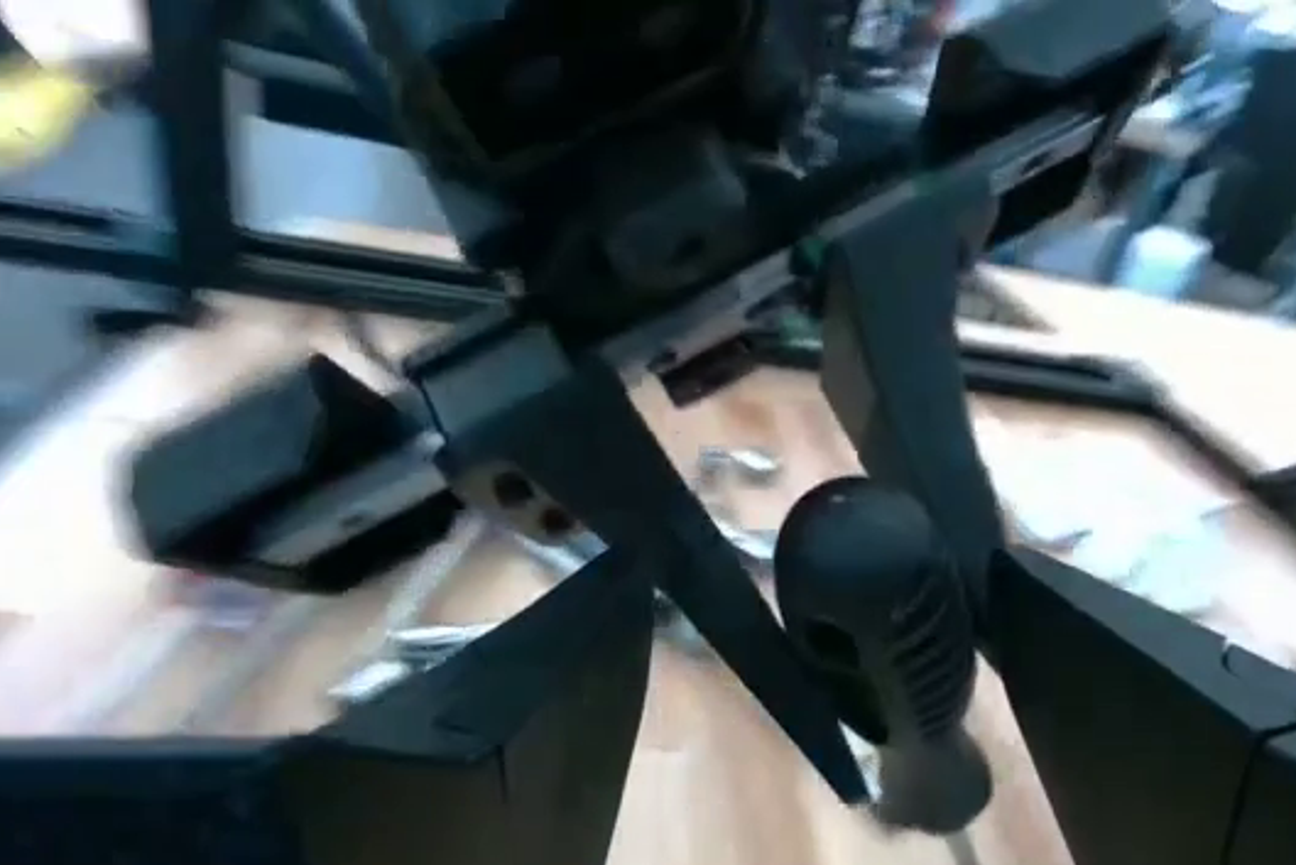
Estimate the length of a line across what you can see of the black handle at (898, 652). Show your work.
Physical span ~ 2.0 cm
Opposite edges: (830, 684), (970, 620)
Apparent span = sqrt((970 - 830)**2 + (684 - 620)**2) = 154 px
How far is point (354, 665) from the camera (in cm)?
27.6
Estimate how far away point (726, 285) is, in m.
0.138
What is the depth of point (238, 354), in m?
0.447
